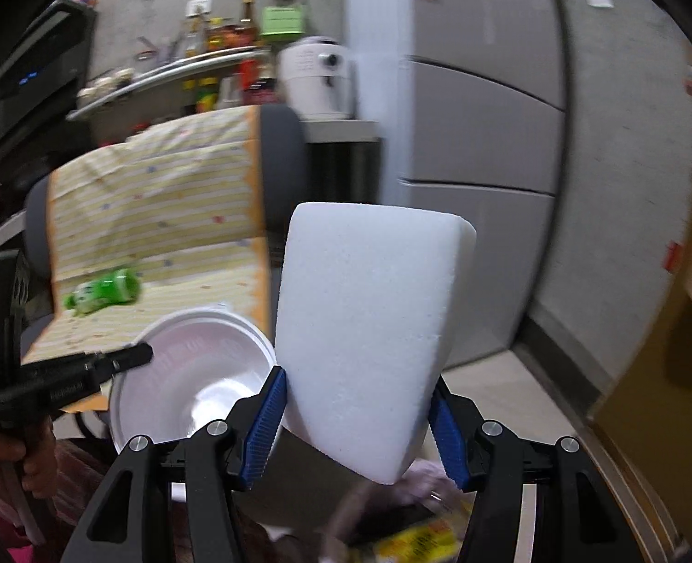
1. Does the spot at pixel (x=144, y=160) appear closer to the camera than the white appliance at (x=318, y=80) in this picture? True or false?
True.
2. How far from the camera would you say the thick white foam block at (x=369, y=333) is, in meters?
Approx. 0.096 meters.
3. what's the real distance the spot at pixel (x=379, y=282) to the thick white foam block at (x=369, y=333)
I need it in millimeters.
Approx. 18 millimeters.
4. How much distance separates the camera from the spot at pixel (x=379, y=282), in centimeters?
Approx. 9.4 centimeters.
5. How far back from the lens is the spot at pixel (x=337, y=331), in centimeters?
Approx. 10.2 centimeters.
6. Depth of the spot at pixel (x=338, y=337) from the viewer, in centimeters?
Approx. 10.2 centimeters.
